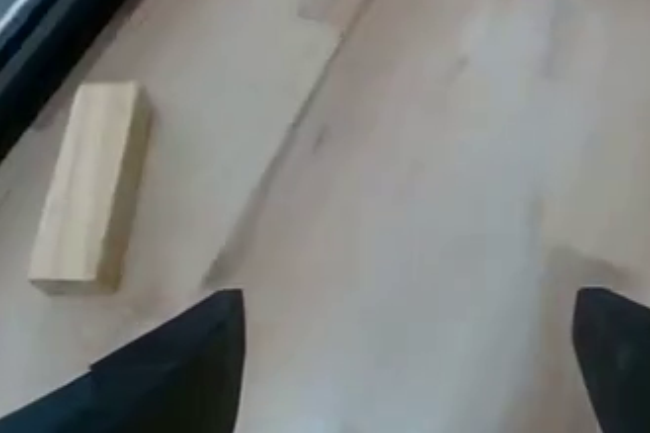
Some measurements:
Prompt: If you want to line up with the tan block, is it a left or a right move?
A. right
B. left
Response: B

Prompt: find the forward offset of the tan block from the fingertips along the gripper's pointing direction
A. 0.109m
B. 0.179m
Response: A

